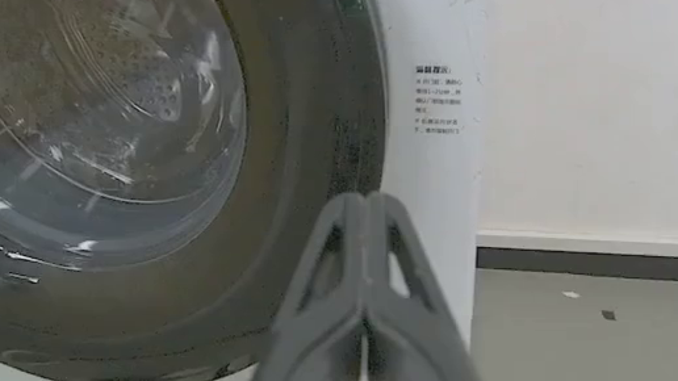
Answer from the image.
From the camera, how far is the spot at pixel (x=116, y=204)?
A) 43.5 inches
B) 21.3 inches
B
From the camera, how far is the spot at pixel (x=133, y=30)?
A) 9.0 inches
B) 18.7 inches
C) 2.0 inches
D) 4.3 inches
B
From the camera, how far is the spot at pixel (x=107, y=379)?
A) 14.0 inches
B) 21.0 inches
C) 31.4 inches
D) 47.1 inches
B
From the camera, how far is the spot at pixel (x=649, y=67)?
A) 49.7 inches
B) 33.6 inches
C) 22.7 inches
B
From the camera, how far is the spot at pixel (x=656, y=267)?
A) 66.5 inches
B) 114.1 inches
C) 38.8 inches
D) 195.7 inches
C
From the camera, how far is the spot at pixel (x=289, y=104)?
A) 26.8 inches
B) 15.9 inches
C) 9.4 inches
B
